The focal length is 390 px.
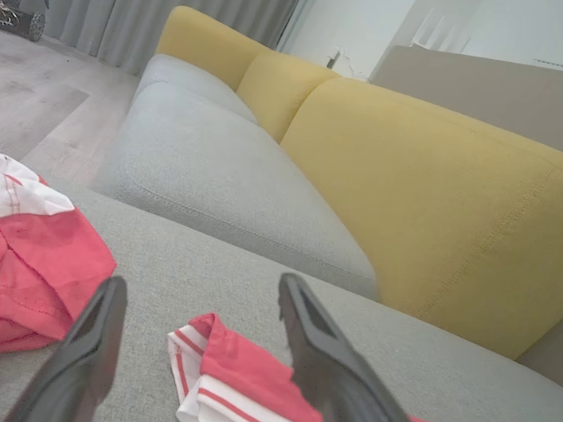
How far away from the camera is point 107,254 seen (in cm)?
26.3

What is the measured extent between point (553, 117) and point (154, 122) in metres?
0.968

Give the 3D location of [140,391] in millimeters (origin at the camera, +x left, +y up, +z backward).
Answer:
(81, -106, -208)

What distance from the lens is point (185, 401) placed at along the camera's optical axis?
0.687ft

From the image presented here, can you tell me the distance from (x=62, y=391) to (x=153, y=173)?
59.5cm

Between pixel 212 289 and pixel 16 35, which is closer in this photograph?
pixel 212 289

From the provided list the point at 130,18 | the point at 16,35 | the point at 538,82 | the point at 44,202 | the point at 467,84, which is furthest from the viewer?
the point at 130,18

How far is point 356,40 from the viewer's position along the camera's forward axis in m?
2.239

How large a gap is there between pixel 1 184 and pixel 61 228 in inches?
2.06

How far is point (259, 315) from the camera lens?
345 mm

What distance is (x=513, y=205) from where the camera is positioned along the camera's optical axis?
2.379ft

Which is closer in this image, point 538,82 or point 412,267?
point 412,267

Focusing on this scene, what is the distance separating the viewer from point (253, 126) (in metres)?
1.482

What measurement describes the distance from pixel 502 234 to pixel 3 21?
10.442ft

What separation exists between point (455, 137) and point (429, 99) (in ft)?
2.322

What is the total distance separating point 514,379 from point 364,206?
525 mm

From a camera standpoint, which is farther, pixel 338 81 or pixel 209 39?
pixel 209 39

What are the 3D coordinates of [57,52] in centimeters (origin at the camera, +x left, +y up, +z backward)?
(163.7, 119.4, -273.0)

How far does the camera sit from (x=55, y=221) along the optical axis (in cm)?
25.0

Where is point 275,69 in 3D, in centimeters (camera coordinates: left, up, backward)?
(4.3, 74.0, -217.0)

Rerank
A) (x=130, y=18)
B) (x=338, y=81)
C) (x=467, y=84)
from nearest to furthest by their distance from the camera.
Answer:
1. (x=467, y=84)
2. (x=338, y=81)
3. (x=130, y=18)

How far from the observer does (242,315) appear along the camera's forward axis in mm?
330

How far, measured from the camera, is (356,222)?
101.6cm
